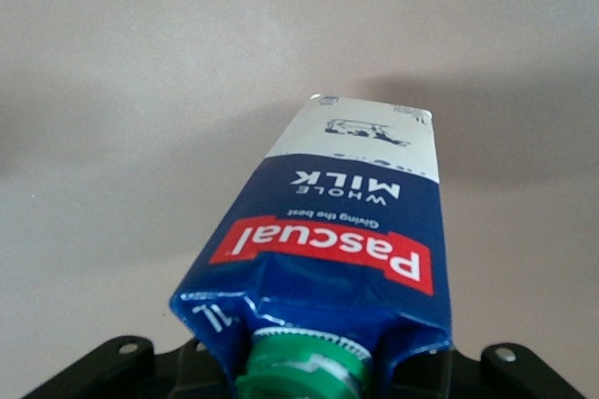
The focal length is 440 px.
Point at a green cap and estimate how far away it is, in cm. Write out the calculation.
Pixel: (302, 380)
Opposite edges: (238, 377), (368, 377)
Apparent size = 368 - 238 = 130 px
Real size ≈ 2.9 cm
Depth = focal length × real size / apparent size = 440 × 2.9 / 130 = 9.8 cm
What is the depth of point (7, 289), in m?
0.423
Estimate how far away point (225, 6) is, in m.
0.335
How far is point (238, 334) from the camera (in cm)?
9.8
